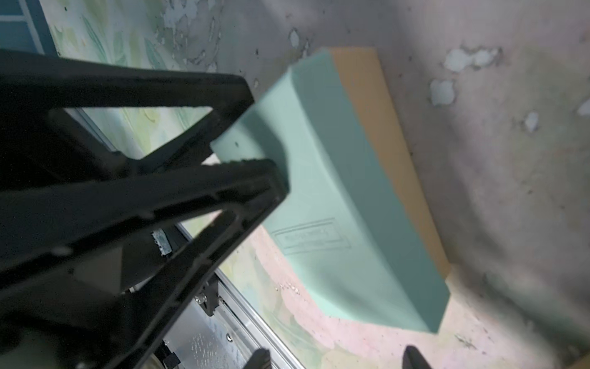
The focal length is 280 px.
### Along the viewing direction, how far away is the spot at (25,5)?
15.7 inches.

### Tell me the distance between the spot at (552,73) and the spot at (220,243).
4.0 inches.

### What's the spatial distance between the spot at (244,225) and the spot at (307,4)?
3.1 inches.

